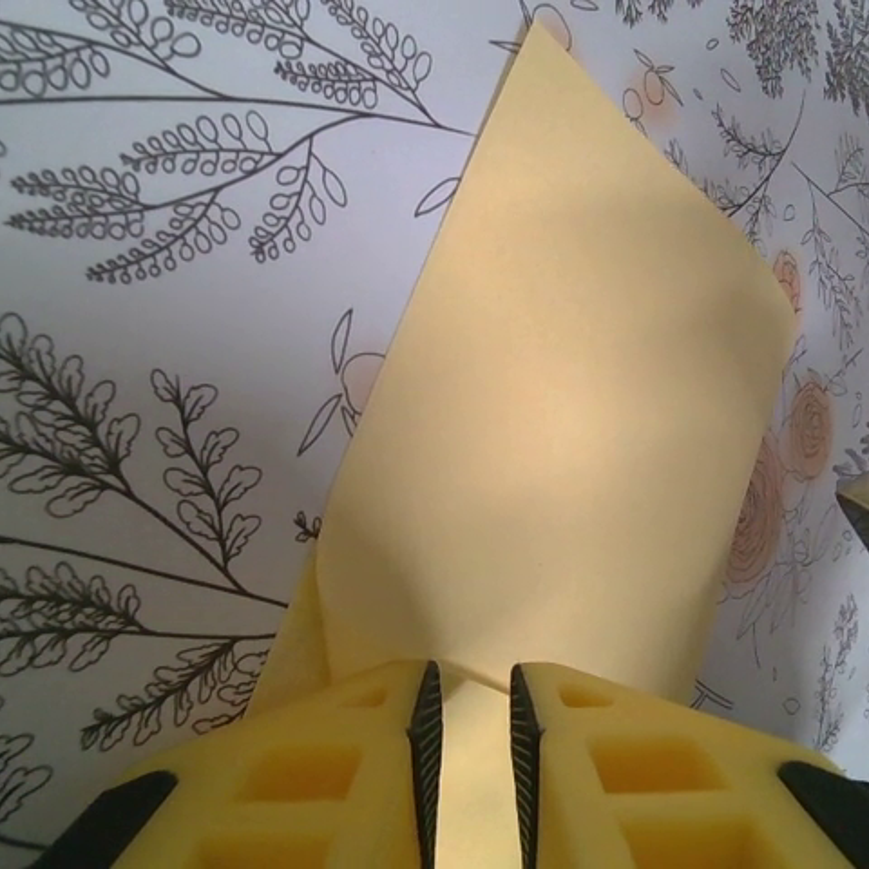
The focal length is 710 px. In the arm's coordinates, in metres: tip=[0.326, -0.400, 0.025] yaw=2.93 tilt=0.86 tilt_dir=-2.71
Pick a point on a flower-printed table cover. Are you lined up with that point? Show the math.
Flower-printed table cover: pixel (160, 212)
Going straight down, the gripper lands at: (428, 676)
Offset right in the picture ≈ -0.038 m
Offset up in the picture ≈ 0.059 m
Picture right, in the arm's axes = (cos(yaw), sin(yaw)) = (cos(2.93), sin(2.93)) = (-0.978, 0.210)
Picture up, in the arm's axes = (-sin(yaw), cos(yaw)) = (-0.210, -0.978)
Move = offset right × picture right + offset up × picture up = -0.038 × (-0.978, 0.210) + 0.059 × (-0.210, -0.978) = (0.025, -0.066) m
New position = tip + move = (0.326, -0.400) + (0.025, -0.066) = (0.351, -0.466) m
Length of the move = √(0.025² + (-0.066)²) = 0.071 m
Lined up (within 0.02 m)? 0.071 ≥ 0.02, so no
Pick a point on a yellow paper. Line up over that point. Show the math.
Yellow paper: pixel (542, 480)
Going straight down, the gripper lands at: (428, 676)
Offset right in the picture ≈ 0.024 m
Offset up in the picture ≈ 0.028 m
Picture right, in the arm's axes = (cos(yaw), sin(yaw)) = (cos(2.93), sin(2.93)) = (-0.978, 0.210)
Picture up, in the arm's axes = (-sin(yaw), cos(yaw)) = (-0.210, -0.978)
Move = offset right × picture right + offset up × picture up = 0.024 × (-0.978, 0.210) + 0.028 × (-0.210, -0.978) = (-0.029, -0.022) m
New position = tip + move = (0.326, -0.400) + (-0.029, -0.022) = (0.297, -0.422) m
Length of the move = √((-0.029)² + (-0.022)²) = 0.036 m
Lined up to begin with (within 0.02 m)? 0.036 ≥ 0.02, so no
